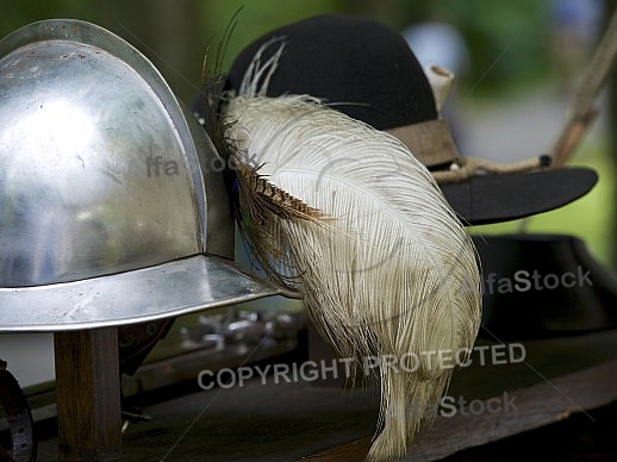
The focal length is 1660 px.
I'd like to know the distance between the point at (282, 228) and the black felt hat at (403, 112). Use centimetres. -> 27
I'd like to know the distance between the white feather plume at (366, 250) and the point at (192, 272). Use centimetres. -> 14
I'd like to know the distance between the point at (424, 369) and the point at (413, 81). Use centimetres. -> 37
